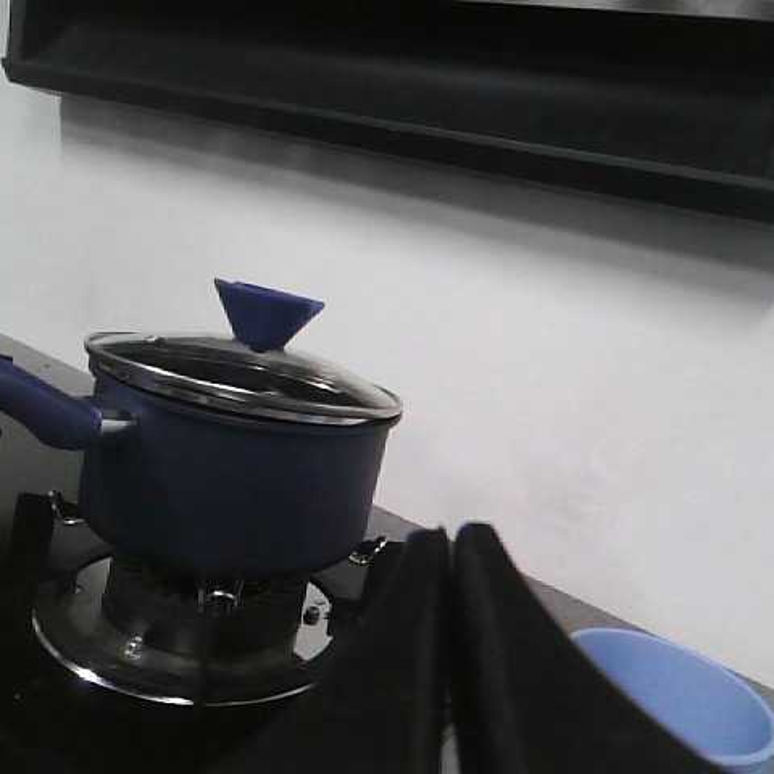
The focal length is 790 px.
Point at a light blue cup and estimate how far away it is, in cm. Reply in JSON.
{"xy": [697, 700], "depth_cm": 32.6}
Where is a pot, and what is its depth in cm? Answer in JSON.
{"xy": [234, 450], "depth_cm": 37.2}
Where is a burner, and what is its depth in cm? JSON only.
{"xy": [158, 636], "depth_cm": 40.3}
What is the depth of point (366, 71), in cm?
68.1
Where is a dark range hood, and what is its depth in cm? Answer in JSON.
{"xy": [715, 105], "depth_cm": 53.6}
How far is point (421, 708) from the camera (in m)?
0.07
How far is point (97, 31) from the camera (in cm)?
86.0
